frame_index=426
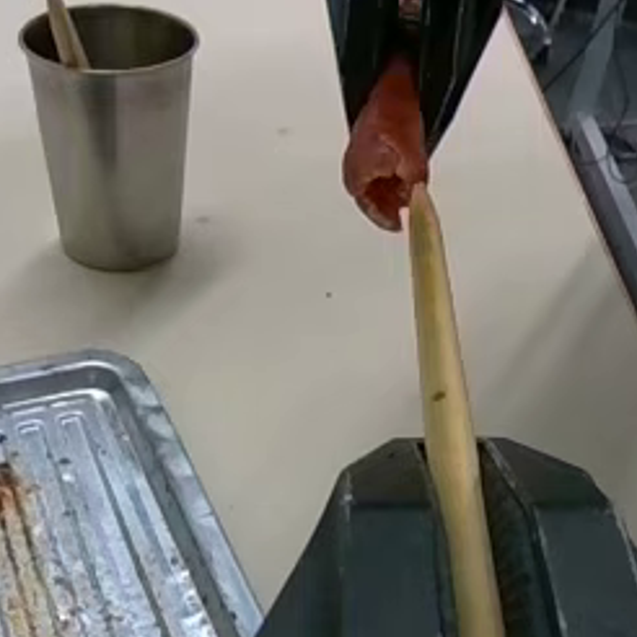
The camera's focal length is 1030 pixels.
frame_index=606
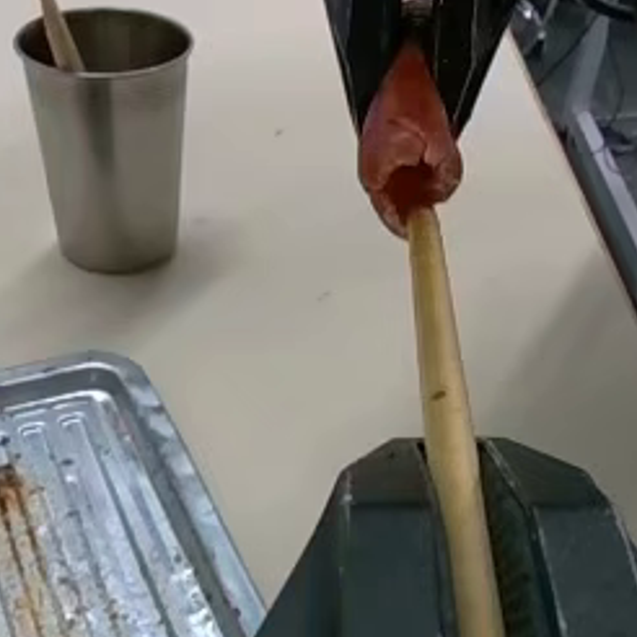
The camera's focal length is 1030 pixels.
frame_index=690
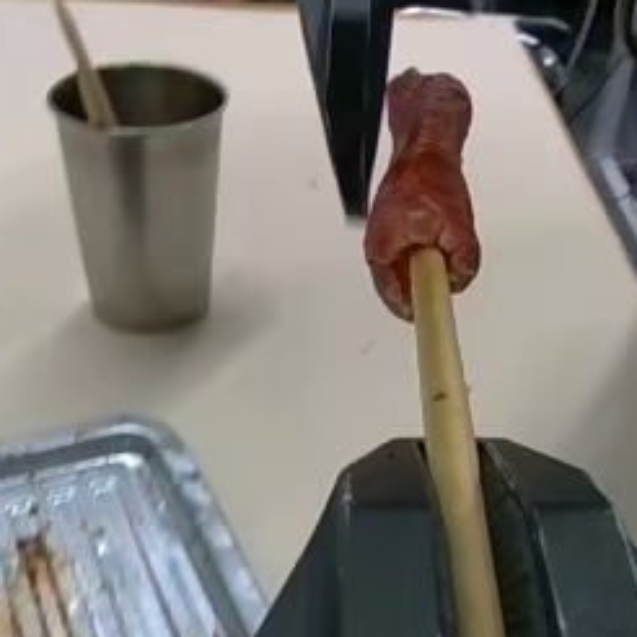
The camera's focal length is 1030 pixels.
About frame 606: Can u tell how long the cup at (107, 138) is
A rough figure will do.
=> I make the cup at (107, 138) about 0.10 m.
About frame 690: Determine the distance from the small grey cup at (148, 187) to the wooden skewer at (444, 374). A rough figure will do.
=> That's roughly 0.28 m.
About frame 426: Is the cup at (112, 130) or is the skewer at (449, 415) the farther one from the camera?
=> The cup is the more distant one.
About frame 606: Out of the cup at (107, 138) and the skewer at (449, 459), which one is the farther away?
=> The cup, by depth.
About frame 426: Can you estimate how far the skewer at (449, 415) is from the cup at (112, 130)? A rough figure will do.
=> Straight line: 0.30 m.
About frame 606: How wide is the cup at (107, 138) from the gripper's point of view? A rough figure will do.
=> Probably around 0.05 m.
